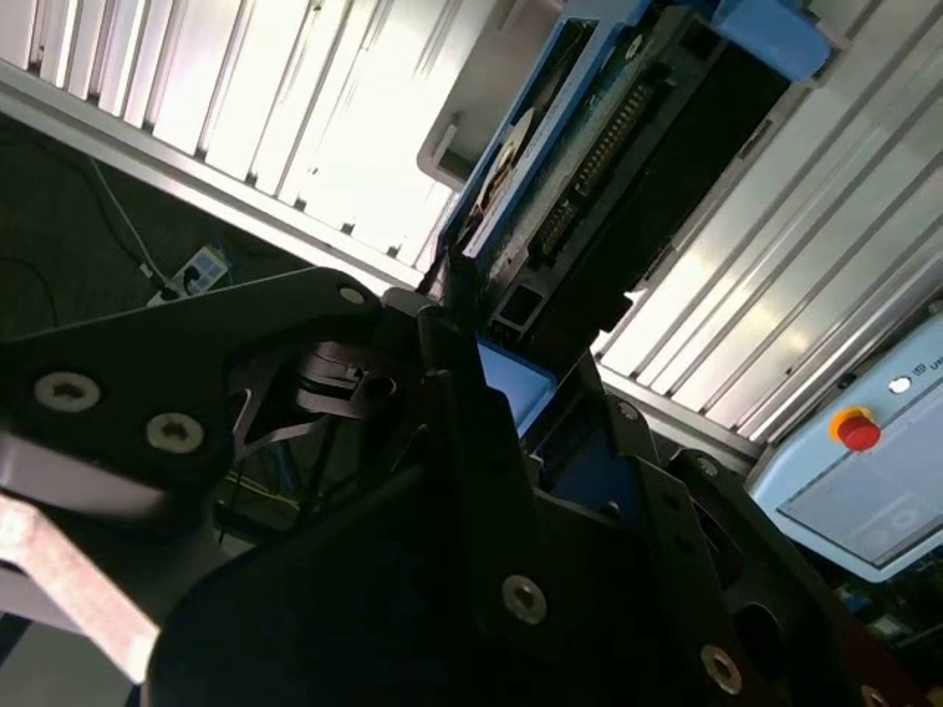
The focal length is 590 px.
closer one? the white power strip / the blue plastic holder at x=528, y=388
the blue plastic holder

